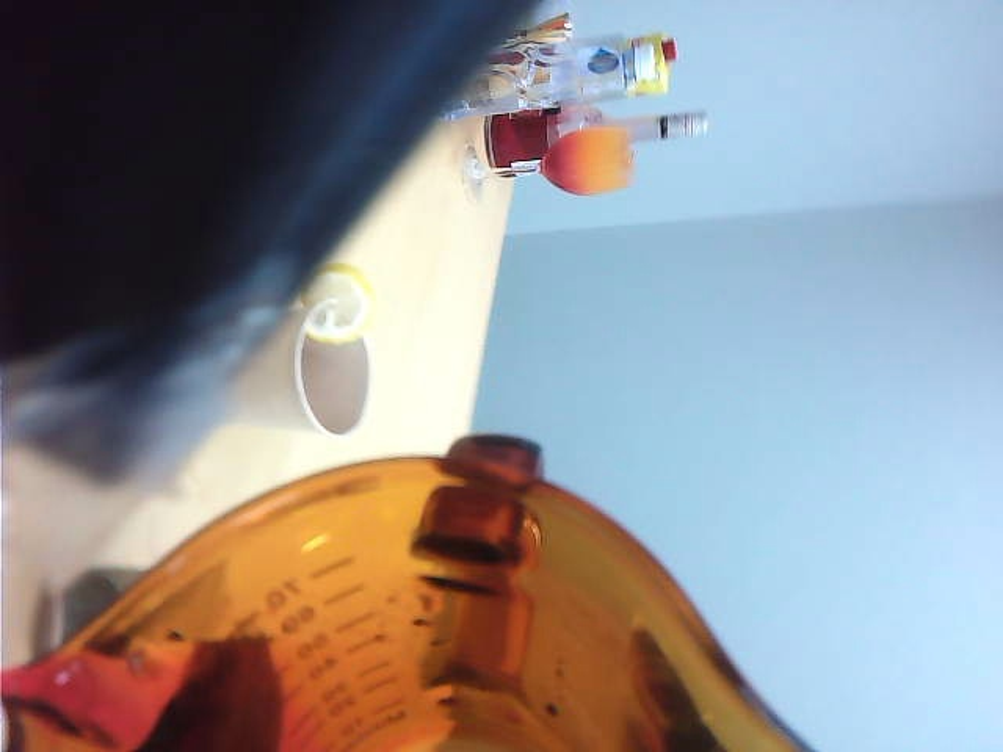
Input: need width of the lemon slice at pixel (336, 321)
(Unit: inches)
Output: Something like 1.4 in.
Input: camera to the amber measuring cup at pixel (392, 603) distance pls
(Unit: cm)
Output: About 8.4 cm.
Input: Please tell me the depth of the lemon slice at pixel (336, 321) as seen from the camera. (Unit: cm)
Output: Roughly 38.2 cm.
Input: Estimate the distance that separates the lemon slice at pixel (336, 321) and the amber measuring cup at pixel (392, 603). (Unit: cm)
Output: About 31.3 cm, straight-line.
